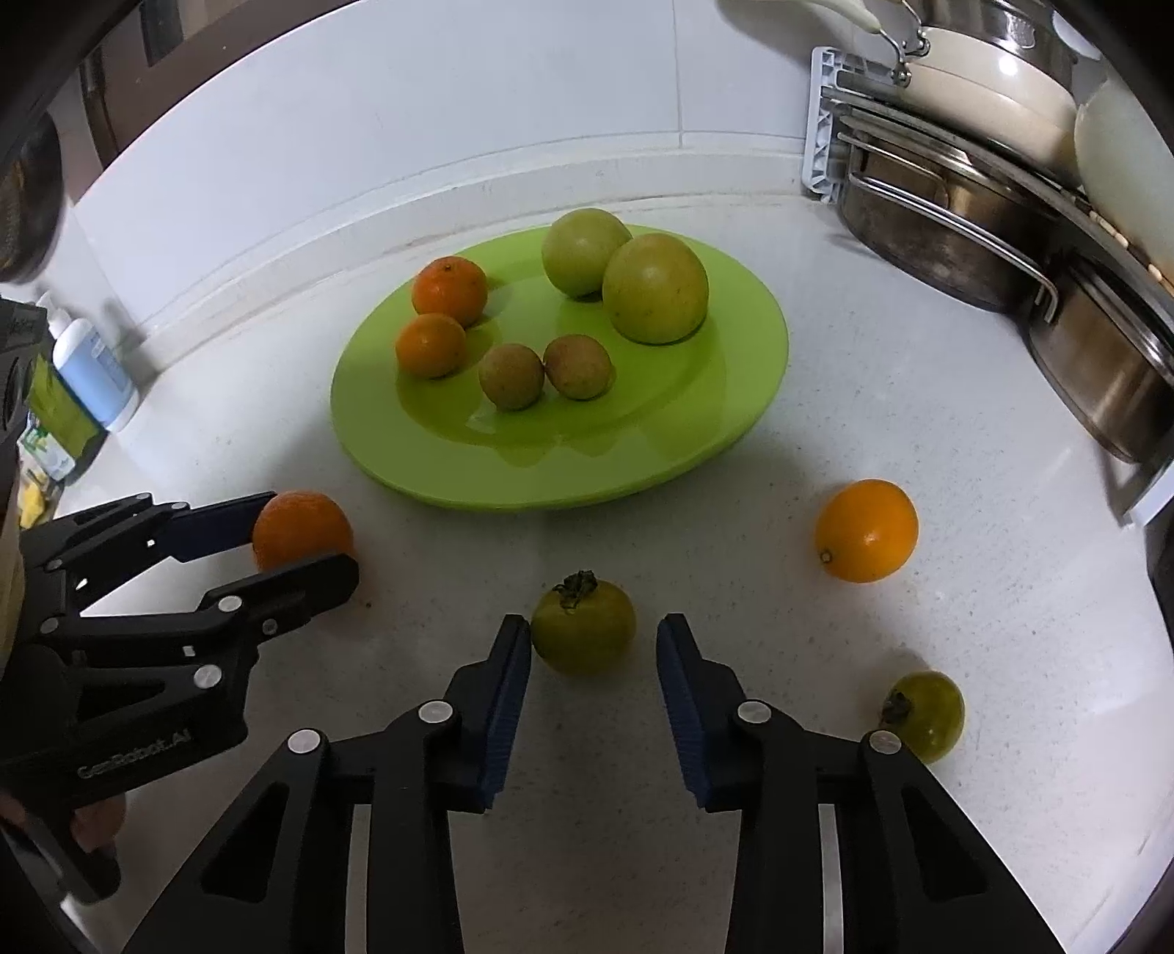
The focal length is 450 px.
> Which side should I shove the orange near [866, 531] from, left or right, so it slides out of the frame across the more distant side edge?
Right
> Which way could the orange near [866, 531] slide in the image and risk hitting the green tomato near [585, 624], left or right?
Left
